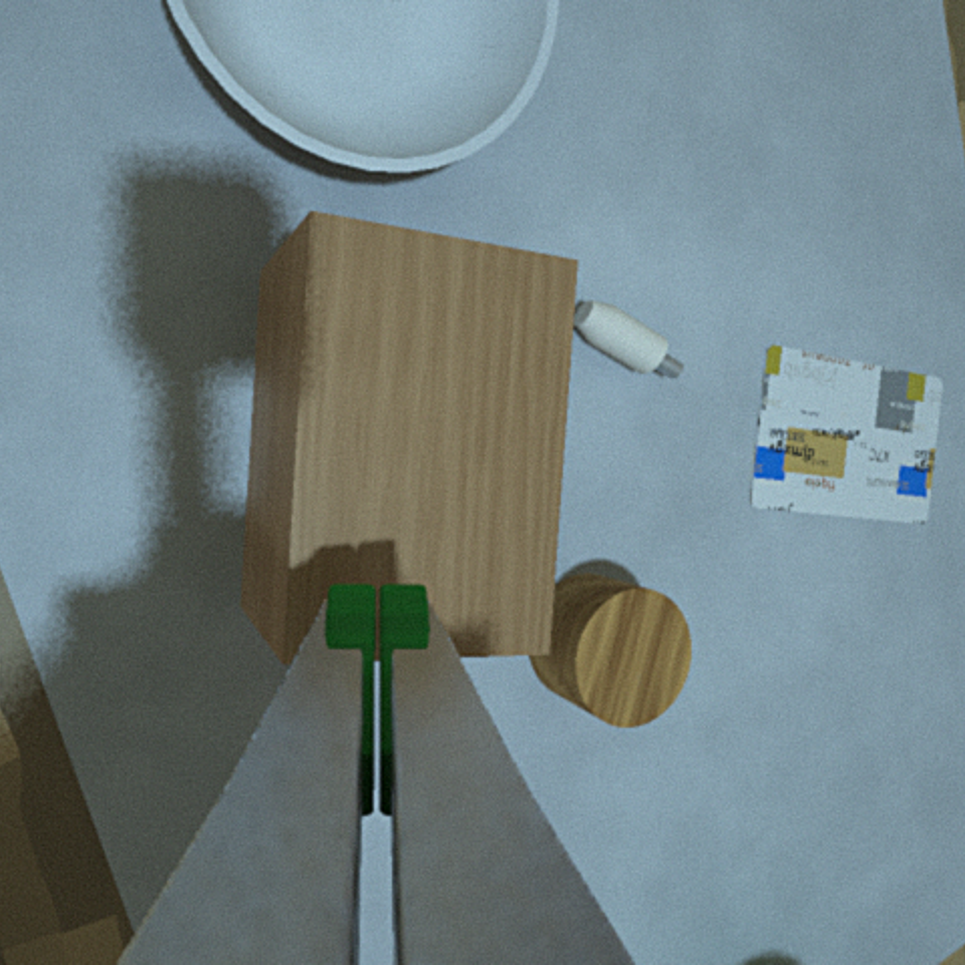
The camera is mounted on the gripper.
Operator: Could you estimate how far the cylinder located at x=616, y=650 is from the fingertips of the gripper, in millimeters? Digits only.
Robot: 100
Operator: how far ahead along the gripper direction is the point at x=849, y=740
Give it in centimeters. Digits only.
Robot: 9.3
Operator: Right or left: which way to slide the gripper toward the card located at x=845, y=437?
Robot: right
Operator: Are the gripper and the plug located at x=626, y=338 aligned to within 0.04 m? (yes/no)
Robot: No
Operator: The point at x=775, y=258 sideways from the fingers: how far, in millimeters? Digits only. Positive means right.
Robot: 130
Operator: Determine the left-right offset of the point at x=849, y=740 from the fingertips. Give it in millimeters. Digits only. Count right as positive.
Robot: 169
